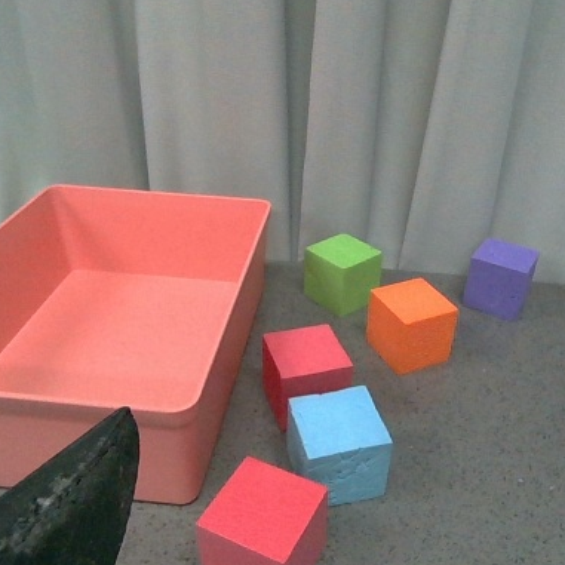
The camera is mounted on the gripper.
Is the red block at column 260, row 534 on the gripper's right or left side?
left
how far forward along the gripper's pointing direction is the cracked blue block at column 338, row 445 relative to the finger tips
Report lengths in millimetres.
226 millimetres
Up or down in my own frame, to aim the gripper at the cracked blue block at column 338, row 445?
down
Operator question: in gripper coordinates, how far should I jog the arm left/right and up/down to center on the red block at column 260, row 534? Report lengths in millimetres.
left: 48 millimetres and down: 205 millimetres
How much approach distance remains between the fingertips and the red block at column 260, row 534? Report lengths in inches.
6.0 inches
